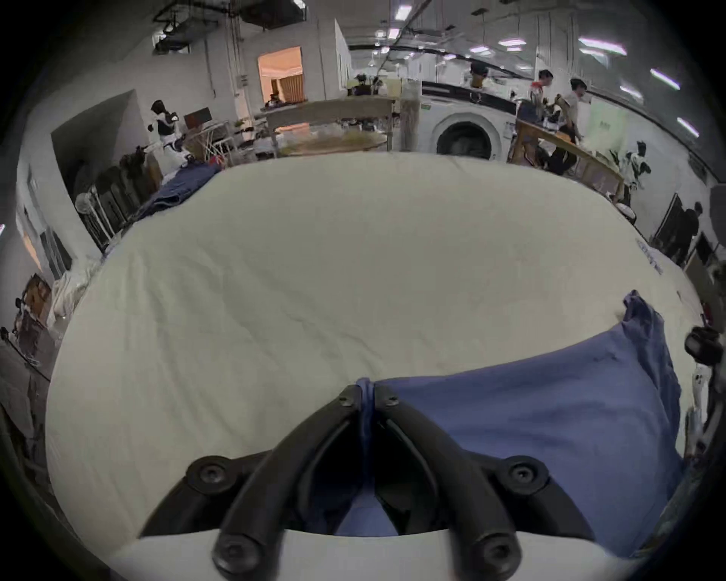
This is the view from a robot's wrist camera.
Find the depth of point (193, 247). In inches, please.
11.3
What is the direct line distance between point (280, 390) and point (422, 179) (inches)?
18.3
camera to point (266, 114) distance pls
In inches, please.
33.4
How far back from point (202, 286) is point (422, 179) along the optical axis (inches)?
7.4
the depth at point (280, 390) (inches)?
6.3
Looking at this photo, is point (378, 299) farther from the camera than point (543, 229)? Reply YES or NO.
NO
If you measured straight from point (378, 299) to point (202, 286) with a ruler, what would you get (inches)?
8.9
